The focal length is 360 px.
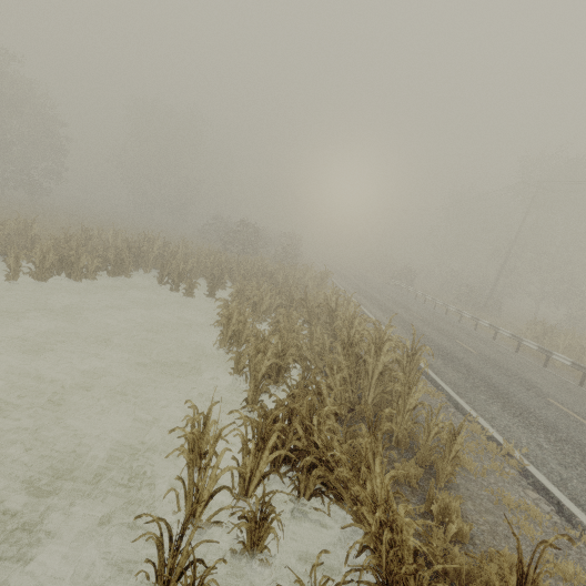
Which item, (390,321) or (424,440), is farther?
(390,321)

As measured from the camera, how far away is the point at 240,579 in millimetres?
4513

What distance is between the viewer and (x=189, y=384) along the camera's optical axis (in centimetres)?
910

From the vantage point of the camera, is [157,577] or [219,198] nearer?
[157,577]

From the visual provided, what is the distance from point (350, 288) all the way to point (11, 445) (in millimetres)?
25057

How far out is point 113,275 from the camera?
1555 centimetres

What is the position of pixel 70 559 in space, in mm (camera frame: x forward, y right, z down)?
(4279, -2680, 3185)

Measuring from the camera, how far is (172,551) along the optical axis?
369 centimetres

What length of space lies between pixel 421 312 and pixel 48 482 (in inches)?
890

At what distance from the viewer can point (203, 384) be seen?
9.31 metres

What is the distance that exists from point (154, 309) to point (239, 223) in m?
19.4

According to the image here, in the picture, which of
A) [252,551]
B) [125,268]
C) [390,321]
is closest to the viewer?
[252,551]

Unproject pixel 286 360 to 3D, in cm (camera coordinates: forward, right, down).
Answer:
(893, -18, 164)

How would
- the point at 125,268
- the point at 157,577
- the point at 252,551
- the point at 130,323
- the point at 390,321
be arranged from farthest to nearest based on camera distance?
the point at 125,268, the point at 130,323, the point at 390,321, the point at 252,551, the point at 157,577

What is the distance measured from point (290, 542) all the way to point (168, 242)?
17.3 meters

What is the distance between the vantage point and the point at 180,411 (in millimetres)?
7858

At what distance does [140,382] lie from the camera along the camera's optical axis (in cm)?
859

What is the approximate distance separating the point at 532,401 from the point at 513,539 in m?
6.97

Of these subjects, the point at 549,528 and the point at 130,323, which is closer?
the point at 549,528
